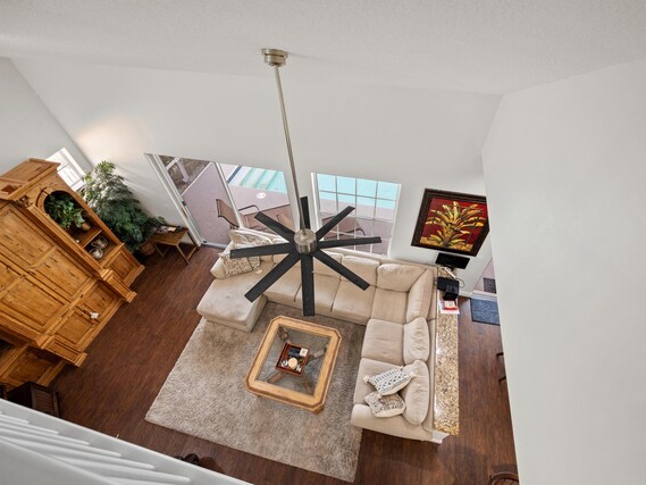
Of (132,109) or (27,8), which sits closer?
(27,8)

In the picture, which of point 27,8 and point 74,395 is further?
point 74,395

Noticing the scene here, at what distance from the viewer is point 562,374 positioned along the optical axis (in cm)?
114

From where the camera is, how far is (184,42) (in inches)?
53.5

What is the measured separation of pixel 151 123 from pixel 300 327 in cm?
331

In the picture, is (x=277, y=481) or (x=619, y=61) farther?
(x=277, y=481)

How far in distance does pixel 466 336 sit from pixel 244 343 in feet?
10.7

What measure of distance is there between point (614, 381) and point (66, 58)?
3.94 metres

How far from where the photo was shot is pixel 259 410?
12.7ft

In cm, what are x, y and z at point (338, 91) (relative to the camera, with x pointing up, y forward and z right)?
(153, 305, 17)

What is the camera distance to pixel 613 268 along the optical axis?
929mm

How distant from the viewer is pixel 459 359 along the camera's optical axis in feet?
13.6

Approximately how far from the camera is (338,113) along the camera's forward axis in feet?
10.5

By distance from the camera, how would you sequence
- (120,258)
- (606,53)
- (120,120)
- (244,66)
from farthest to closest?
1. (120,258)
2. (120,120)
3. (244,66)
4. (606,53)

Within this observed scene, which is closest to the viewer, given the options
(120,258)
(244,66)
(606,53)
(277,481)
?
(606,53)

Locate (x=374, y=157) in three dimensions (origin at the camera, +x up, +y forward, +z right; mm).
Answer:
(1002, 3513, 612)

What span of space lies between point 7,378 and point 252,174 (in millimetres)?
5580

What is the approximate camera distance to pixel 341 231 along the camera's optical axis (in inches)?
201

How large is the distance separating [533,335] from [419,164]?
2.41 m

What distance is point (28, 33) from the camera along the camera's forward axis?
4.56 feet

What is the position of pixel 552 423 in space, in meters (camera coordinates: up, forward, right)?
(-0.74, 1.18, 0.94)

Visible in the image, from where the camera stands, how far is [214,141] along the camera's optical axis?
12.8 ft

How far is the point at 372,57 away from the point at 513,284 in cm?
151
